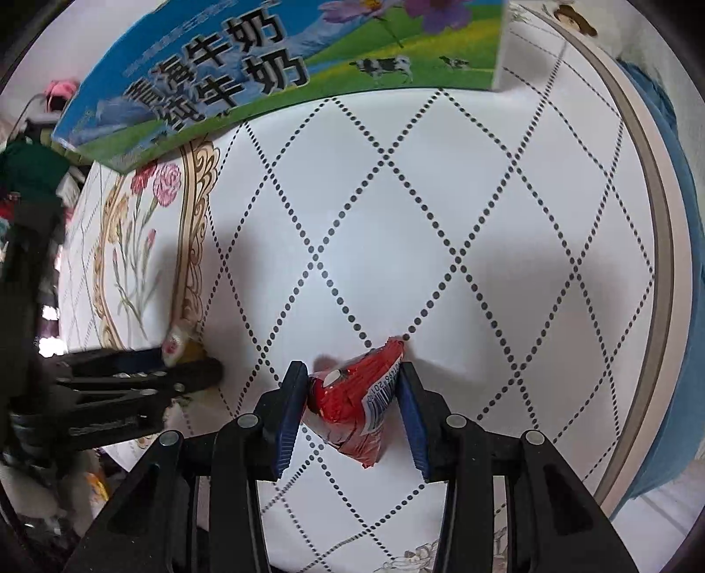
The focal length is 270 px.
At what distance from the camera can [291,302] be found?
5.28 inches

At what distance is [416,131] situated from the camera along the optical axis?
116 mm

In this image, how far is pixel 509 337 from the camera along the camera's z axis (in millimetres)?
102

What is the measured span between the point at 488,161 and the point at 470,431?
114 millimetres

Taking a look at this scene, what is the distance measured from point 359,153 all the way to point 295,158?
0.037 meters

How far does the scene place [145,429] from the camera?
0.330 feet

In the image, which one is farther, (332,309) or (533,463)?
(332,309)

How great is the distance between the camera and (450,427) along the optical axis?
78 mm

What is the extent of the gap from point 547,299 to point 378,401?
8.6 centimetres

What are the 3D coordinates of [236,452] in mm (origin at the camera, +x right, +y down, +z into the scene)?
(-33, 44, 63)

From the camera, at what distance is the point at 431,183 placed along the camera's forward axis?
114 millimetres

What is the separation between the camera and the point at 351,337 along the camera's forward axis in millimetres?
123

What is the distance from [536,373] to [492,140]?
0.111 metres

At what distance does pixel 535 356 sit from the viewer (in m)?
0.098

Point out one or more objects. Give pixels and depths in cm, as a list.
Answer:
- red packet (357, 406): 10.2 cm
- round table (507, 212): 10.3 cm

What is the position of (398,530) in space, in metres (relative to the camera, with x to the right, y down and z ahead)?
(0.026, 0.133, 0.112)

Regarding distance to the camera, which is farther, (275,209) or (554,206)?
(275,209)
